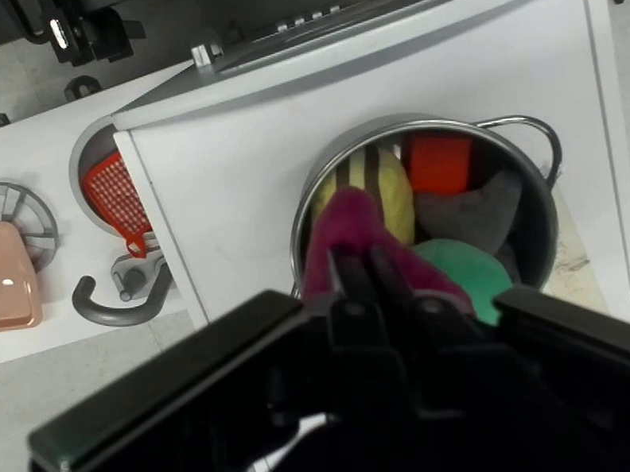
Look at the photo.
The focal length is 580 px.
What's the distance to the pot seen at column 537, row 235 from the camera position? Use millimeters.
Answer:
281mm.
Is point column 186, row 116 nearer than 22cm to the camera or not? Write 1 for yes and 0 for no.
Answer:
0
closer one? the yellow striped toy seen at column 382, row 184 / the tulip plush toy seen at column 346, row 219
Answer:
The tulip plush toy.
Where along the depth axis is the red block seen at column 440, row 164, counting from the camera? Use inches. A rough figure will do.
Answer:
12in.
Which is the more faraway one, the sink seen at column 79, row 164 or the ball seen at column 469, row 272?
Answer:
The sink.
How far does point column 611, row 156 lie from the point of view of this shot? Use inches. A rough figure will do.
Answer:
13in.
